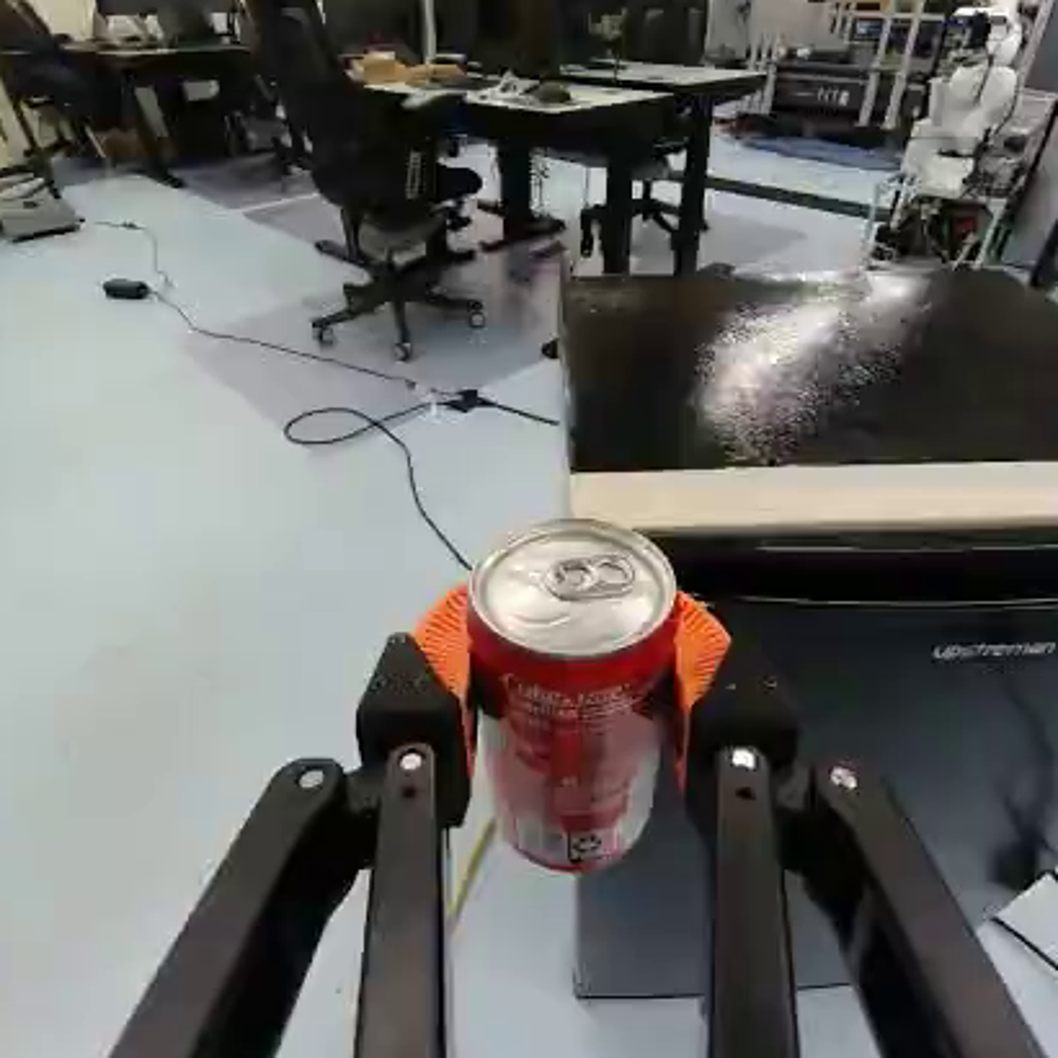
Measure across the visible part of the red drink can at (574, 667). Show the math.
Actual span ≈ 11.2 cm
Edge pixels: (574, 522), (574, 870)
Apparent span = 870 - 522 = 348 px
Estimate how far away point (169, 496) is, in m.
1.603
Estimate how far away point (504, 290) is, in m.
2.733
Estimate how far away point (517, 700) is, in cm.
15.8
